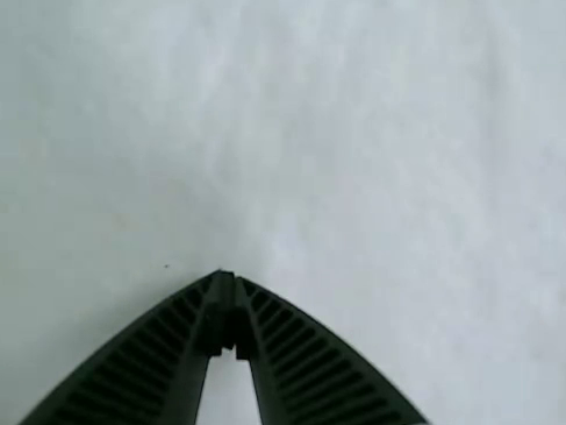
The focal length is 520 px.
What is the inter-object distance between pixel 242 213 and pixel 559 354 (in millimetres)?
83

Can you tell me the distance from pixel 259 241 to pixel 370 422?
57 millimetres

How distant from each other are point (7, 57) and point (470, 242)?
12.4 cm

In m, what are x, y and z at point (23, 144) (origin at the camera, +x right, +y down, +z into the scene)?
(-0.067, -0.017, 0.133)

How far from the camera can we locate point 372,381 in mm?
92

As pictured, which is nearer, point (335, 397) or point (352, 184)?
point (335, 397)

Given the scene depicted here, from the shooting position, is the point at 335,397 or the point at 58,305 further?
the point at 58,305

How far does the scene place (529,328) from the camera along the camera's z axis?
128 millimetres

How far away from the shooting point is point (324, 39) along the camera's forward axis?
127mm

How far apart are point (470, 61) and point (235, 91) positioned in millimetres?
56

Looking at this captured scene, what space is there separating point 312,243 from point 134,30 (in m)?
0.069

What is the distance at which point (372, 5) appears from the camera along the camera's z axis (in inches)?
4.96

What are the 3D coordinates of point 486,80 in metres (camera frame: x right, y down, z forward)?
(0.047, -0.031, 0.125)

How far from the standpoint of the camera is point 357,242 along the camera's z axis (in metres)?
0.129

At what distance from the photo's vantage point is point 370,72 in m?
0.127

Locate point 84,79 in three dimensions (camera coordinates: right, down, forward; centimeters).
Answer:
(-5.0, -3.4, 13.1)

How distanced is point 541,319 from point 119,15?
126 millimetres

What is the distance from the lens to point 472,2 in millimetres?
125

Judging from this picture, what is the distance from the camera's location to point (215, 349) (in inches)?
4.55

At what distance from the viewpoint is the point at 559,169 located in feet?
0.411
